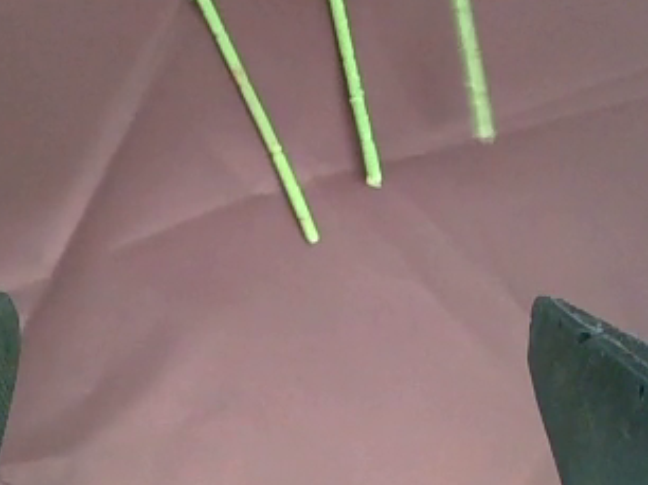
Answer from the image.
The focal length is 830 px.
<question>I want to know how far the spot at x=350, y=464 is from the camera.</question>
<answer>13.3 inches.</answer>
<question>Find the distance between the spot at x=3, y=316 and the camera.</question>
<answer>5.5 inches.</answer>
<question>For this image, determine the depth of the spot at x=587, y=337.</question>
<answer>4.9 inches.</answer>
